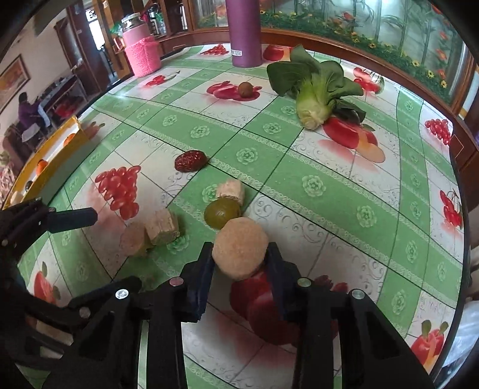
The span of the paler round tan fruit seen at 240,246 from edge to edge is 3 cm.
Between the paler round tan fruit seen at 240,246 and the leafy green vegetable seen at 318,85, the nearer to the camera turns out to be the paler round tan fruit.
